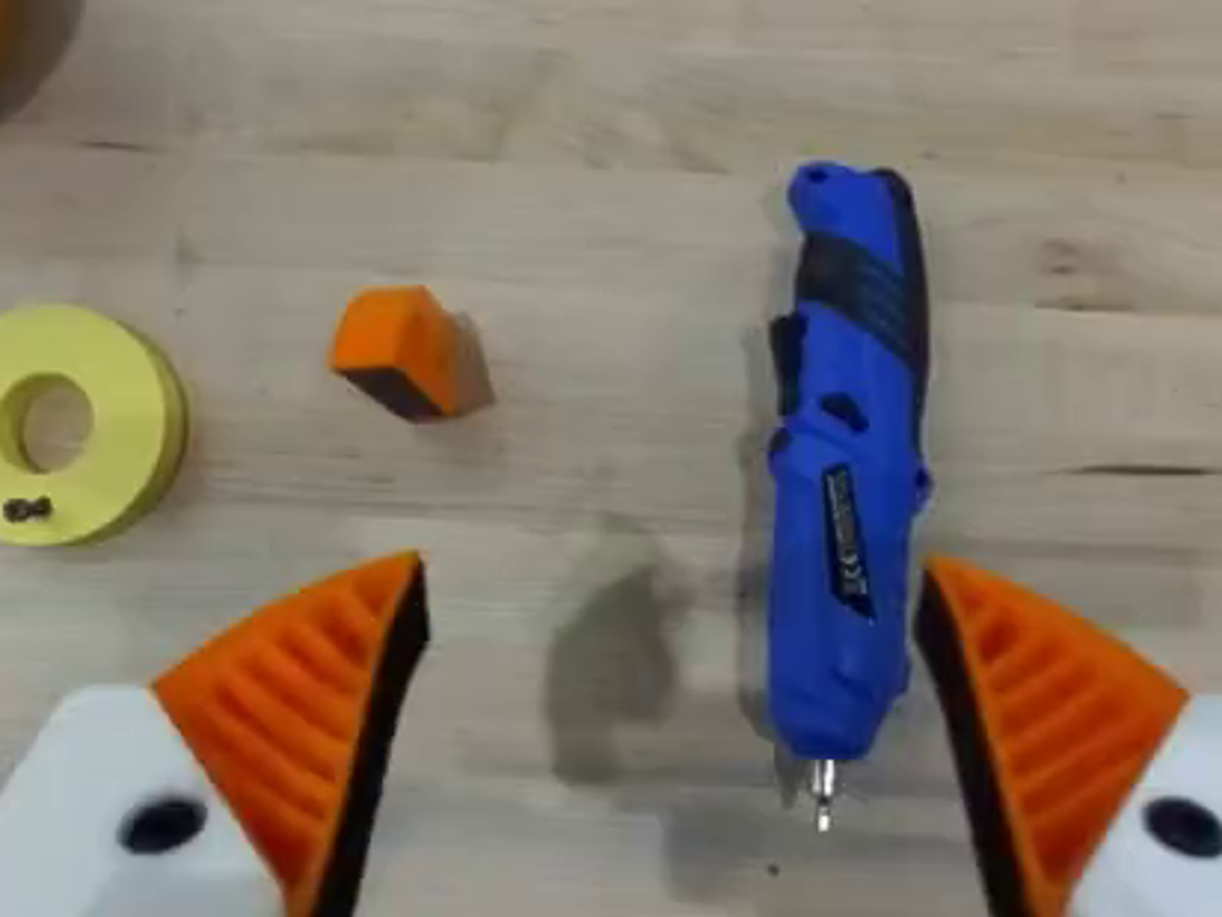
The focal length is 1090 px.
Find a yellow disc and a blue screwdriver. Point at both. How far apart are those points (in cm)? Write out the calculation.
Yellow disc: at (43, 345), depth ≈ 39.3 cm
Blue screwdriver: at (852, 336), depth ≈ 36.2 cm
Gap in the image plane ≈ 28.7 cm
Depth gap = 39.3 − 36.2 = 3.1 cm
Straight-line distance = √(gap in the image plane² + depth gap²) = √(28.7² + 3.1²) = 28.9 cm
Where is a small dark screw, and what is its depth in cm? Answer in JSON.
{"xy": [22, 508], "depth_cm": 38.2}
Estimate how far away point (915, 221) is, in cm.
37.6
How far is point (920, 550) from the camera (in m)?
0.393
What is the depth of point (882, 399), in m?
0.358
